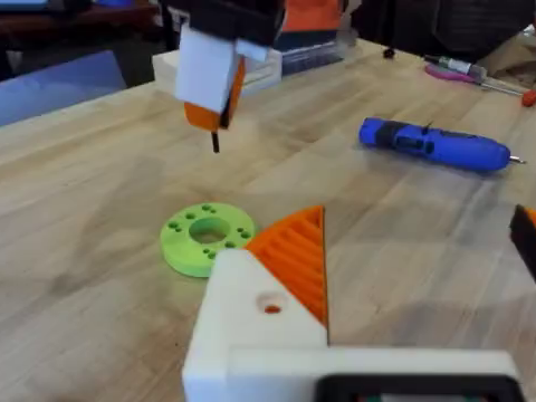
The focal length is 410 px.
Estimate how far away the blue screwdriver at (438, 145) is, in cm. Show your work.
Physical size: about 23.2 cm
Opposite edges: (359, 130), (523, 162)
Size in pixels = sqrt((523 - 359)^2 + (162 - 130)^2) = 167 px
Distance = focal length * physical size / size in pixels = 410 * 23.2 / 167 = 57.0 cm
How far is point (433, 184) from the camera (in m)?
0.52
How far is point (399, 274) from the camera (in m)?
0.39
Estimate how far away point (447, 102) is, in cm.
75.2
